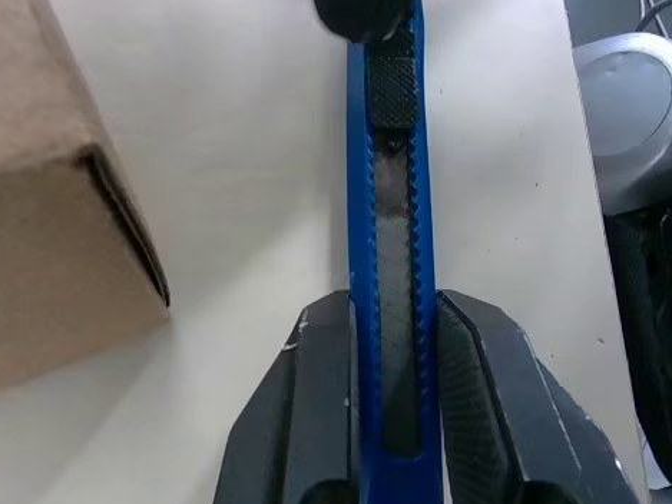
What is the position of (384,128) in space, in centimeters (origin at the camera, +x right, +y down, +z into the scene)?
(0.9, -2.3, 10.6)

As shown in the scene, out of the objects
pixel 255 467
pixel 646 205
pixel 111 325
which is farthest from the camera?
pixel 646 205

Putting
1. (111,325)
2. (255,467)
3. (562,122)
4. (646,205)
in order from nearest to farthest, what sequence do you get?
1. (255,467)
2. (111,325)
3. (562,122)
4. (646,205)

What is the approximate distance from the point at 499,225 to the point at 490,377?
5.8 cm

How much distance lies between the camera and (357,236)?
0.099 m

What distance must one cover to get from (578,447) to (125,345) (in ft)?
0.252

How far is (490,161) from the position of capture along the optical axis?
125 millimetres

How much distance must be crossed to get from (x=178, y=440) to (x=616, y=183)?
0.270 m

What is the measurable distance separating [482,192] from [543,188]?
0.015 meters

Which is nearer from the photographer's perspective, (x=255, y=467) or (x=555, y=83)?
(x=255, y=467)

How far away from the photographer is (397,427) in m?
0.089

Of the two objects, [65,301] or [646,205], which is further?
[646,205]

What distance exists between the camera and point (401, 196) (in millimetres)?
102

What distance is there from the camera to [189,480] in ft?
0.318

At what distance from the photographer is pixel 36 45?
5.4cm

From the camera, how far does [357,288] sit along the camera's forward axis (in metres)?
0.095

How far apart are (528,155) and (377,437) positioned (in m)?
0.074

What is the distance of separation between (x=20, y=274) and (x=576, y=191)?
0.361ft

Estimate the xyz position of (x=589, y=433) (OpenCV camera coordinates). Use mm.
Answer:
(29, 21, 63)

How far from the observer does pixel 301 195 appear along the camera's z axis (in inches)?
4.49

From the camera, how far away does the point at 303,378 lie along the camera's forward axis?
0.230ft

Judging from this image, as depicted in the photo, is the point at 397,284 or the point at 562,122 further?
the point at 562,122

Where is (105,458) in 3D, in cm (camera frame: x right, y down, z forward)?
(-4.0, 3.6, 9.7)
